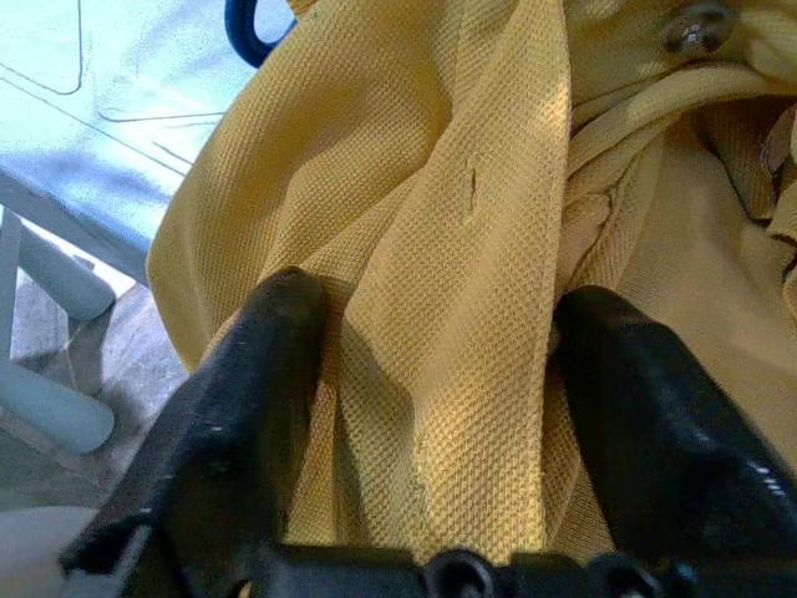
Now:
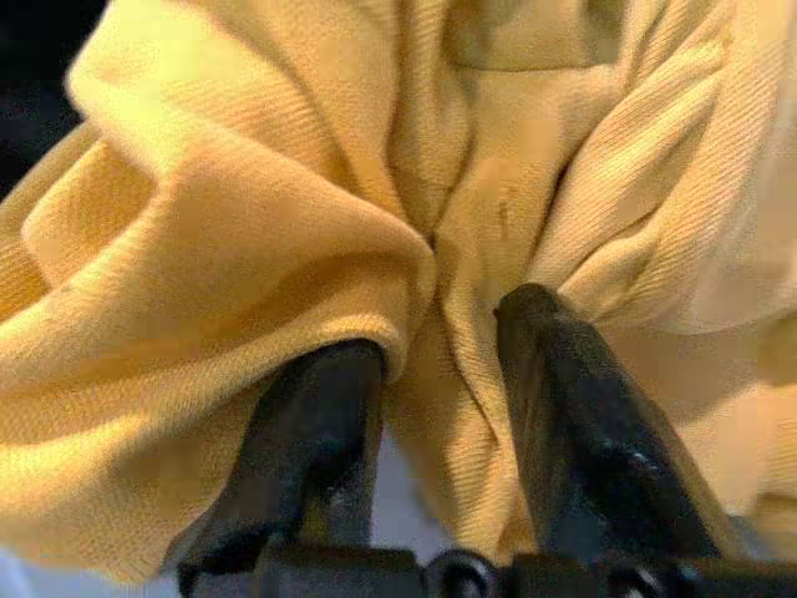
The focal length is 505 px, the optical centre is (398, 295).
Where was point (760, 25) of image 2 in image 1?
out of view
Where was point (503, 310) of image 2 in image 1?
on the gripper
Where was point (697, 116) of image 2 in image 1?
out of view
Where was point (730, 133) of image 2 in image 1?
out of view
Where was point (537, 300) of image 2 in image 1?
on the gripper
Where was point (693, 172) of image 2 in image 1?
out of view
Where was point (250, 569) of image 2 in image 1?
on the gripper
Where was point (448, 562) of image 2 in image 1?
on the gripper
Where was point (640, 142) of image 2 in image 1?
out of view
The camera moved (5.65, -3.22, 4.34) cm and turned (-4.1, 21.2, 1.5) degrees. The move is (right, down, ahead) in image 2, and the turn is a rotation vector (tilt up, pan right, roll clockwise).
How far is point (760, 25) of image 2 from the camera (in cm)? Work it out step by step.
Match in image 1: out of view, so can't triangulate
Estimated depth ≈ 7.7 cm
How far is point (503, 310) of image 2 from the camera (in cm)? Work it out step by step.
Match in image 1: it moves with the camera, so can't triangulate
Estimated depth ≈ 8.8 cm
